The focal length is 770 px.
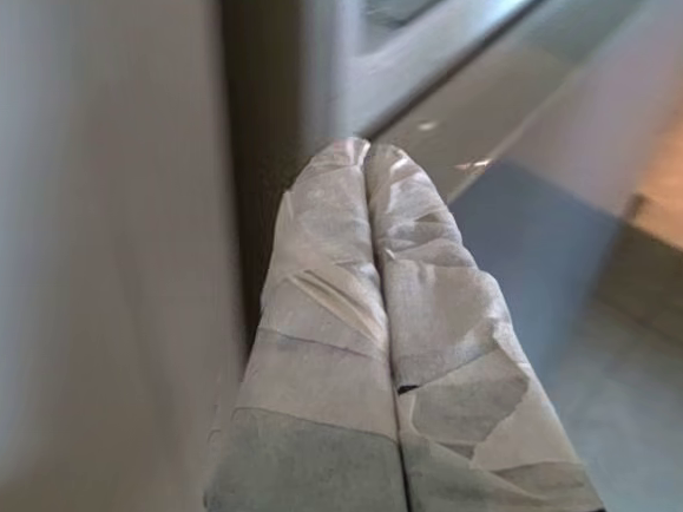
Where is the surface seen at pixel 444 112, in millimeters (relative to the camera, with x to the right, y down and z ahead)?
(63, -90, 482)

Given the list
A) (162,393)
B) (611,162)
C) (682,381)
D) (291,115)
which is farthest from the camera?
(682,381)

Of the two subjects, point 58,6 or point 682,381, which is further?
point 682,381

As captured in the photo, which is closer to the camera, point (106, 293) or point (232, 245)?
point (106, 293)

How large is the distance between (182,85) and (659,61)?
558 millimetres

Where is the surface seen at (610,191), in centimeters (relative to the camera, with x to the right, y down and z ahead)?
(30.2, -7.4, 88.5)

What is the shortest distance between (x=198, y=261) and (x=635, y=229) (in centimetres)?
129.0

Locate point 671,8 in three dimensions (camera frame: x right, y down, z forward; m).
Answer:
(0.278, -0.210, 0.656)

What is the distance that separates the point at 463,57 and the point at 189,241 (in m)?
0.236

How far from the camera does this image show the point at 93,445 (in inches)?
17.42

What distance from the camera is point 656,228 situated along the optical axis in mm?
1565

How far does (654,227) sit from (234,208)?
1.313 metres

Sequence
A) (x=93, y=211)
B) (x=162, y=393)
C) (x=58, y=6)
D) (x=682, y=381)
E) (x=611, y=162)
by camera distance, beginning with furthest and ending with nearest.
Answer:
(x=682, y=381) > (x=611, y=162) > (x=162, y=393) > (x=93, y=211) > (x=58, y=6)

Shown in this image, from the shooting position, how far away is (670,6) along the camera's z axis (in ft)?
2.135

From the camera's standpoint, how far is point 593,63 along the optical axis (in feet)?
1.786

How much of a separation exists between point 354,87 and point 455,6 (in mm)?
108

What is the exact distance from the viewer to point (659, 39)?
26.86 inches

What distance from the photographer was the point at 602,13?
1.874ft

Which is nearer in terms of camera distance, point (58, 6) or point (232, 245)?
point (58, 6)

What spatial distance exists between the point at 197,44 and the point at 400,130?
0.166 m

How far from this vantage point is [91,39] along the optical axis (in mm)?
281

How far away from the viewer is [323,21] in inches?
14.42

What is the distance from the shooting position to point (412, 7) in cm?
44.8
